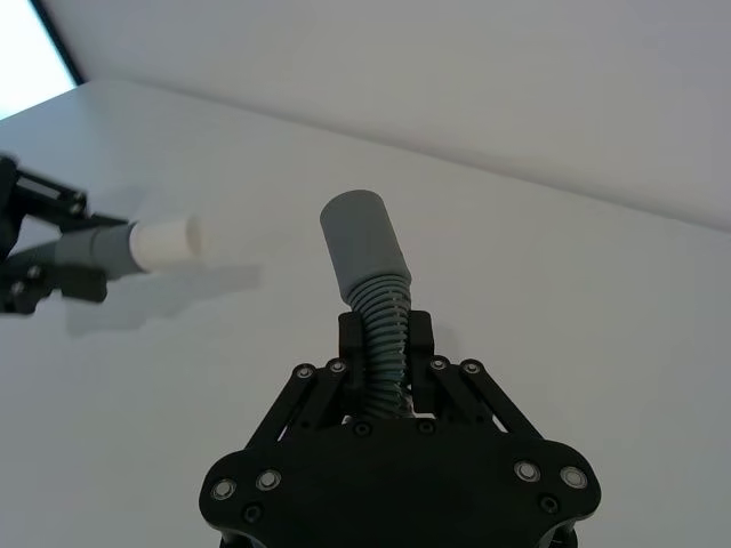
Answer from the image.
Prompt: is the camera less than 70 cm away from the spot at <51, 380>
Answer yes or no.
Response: yes

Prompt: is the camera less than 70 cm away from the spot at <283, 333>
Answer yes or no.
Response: yes

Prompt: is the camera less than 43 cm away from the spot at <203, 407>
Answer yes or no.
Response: yes

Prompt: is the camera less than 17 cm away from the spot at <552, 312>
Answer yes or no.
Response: no

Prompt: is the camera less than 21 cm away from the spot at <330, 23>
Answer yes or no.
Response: no

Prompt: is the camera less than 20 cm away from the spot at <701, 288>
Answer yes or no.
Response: no

